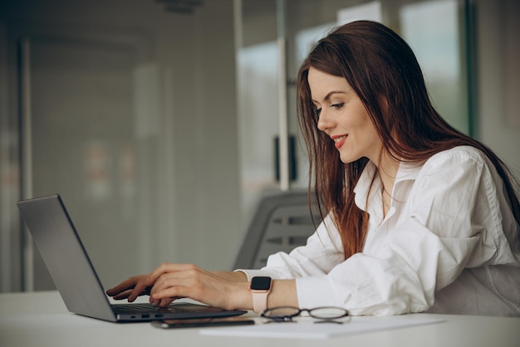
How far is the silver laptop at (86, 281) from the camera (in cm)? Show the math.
Opposite edges: (18, 201), (206, 318)
True span: about 35.7 cm
Span in the image = sqrt((206 - 18)^2 + (318 - 201)^2) = 221 px
Focal length: about 730 px
Distance from the camera = focal length * true span / span in the image = 730 * 35.7 / 221 = 117.9 cm
